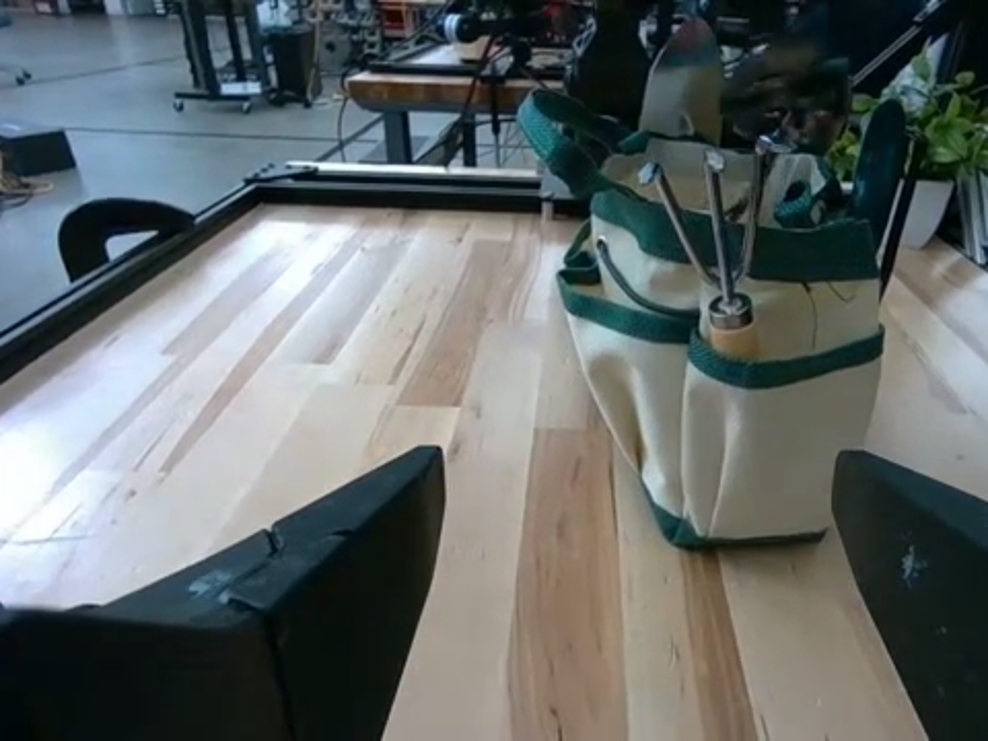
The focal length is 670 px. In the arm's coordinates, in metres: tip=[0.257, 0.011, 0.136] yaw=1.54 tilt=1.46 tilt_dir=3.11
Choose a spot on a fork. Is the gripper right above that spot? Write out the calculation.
Fork: pixel (719, 227)
Spot straight below the gripper: below the image
Offset right in the image ≈ 0.033 m
Offset up in the image ≈ 0.136 m
Image right, in the arm's axes = (cos(yaw), sin(yaw)) = (cos(1.54), sin(1.54)) = (0.031, 1.000)
Image up, in the arm's axes = (-sin(yaw), cos(yaw)) = (-1.000, 0.031)
Move = offset right × image right + offset up × image up = 0.033 × (0.031, 1.000) + 0.136 × (-1.000, 0.031) = (-0.135, 0.037) m
Goal = tip + move = (0.257, 0.011) + (-0.135, 0.037) = (0.122, 0.048) m
Distance to move = √((-0.135)² + 0.037²) = 0.140 m
Lined up (within 0.02 m)? 0.140 ≥ 0.02, so no
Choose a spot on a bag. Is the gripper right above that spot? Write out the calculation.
Bag: pixel (727, 412)
Spot straight below the gripper: below the image
Offset right in the image ≈ 0.044 m
Offset up in the image ≈ 0.135 m
Image right, in the arm's axes = (cos(yaw), sin(yaw)) = (cos(1.54), sin(1.54)) = (0.031, 1.000)
Image up, in the arm's axes = (-sin(yaw), cos(yaw)) = (-1.000, 0.031)
Move = offset right × image right + offset up × image up = 0.044 × (0.031, 1.000) + 0.135 × (-1.000, 0.031) = (-0.134, 0.048) m
Goal = tip + move = (0.257, 0.011) + (-0.134, 0.048) = (0.123, 0.059) m
Distance to move = √((-0.134)² + 0.048²) = 0.142 m
Lined up (within 0.02 m)? 0.142 ≥ 0.02, so no
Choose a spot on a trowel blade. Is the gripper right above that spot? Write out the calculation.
Trowel blade: pixel (678, 83)
Spot straight below the gripper: below the image
Offset right in the image ≈ 0.031 m
Offset up in the image ≈ 0.268 m
Image right, in the arm's axes = (cos(yaw), sin(yaw)) = (cos(1.54), sin(1.54)) = (0.031, 1.000)
Image up, in the arm's axes = (-sin(yaw), cos(yaw)) = (-1.000, 0.031)
Move = offset right × image right + offset up × image up = 0.031 × (0.031, 1.000) + 0.268 × (-1.000, 0.031) = (-0.267, 0.039) m
Goal = tip + move = (0.257, 0.011) + (-0.267, 0.039) = (-0.010, 0.050) m
Distance to move = √((-0.267)² + 0.039²) = 0.270 m
Lined up (within 0.02 m)? 0.270 ≥ 0.02, so no
